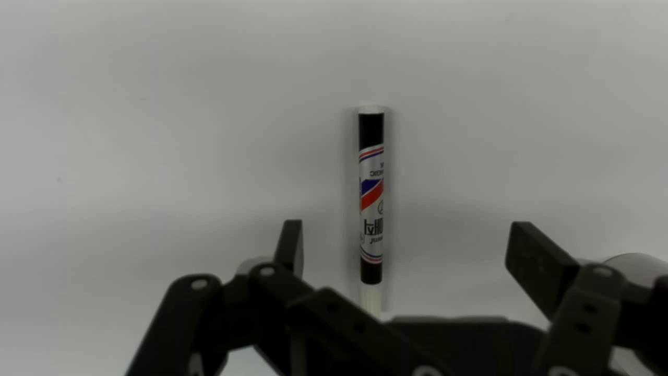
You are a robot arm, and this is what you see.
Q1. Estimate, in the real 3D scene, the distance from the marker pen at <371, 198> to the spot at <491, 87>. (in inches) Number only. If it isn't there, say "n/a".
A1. 4.0

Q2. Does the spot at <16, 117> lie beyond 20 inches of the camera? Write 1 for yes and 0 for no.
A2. 0

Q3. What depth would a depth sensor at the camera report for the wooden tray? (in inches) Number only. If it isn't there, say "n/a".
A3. n/a

